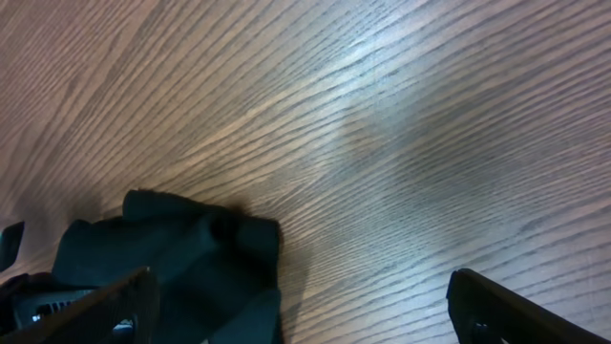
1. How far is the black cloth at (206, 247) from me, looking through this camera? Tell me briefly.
It's roughly 27.0 cm from the lens.
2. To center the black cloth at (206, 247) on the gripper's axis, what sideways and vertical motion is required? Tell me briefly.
Move 8.5 cm left and 10.2 cm down.
